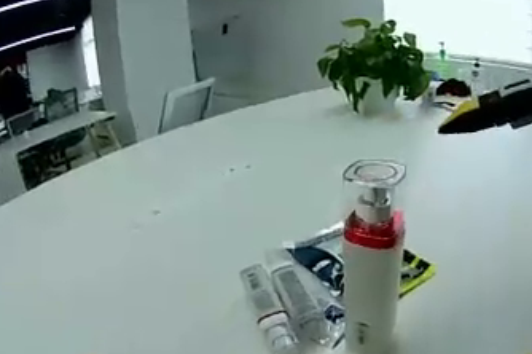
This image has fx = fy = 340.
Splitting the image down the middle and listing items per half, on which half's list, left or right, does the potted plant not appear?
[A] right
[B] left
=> B
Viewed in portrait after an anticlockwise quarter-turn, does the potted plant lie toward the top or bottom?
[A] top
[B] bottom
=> A
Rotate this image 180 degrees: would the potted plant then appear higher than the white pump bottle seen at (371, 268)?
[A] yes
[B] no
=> B
